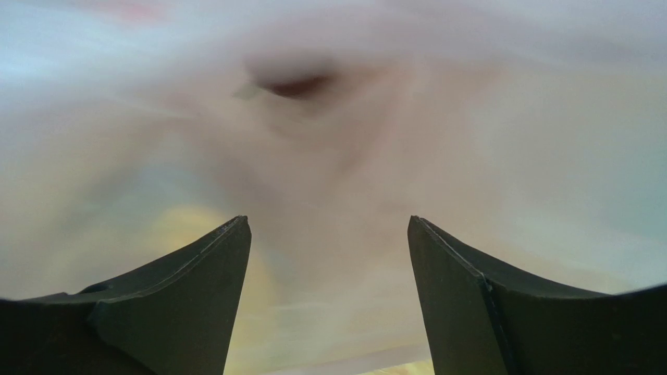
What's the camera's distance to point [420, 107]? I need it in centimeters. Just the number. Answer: 26.5
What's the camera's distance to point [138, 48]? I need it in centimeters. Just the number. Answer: 30.5
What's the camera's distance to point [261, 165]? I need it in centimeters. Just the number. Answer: 28.7
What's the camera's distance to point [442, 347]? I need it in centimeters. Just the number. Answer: 10.6
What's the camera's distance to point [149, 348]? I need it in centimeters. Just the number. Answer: 7.0
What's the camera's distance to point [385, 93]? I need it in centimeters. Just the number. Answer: 26.9
